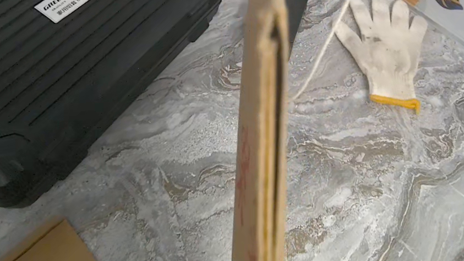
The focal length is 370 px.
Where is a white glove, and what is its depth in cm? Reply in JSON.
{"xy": [384, 53], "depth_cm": 58.0}
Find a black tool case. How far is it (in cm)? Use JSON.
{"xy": [6, 88], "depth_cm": 38.5}
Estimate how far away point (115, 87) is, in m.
0.416
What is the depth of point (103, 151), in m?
0.442
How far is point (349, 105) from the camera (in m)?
0.528
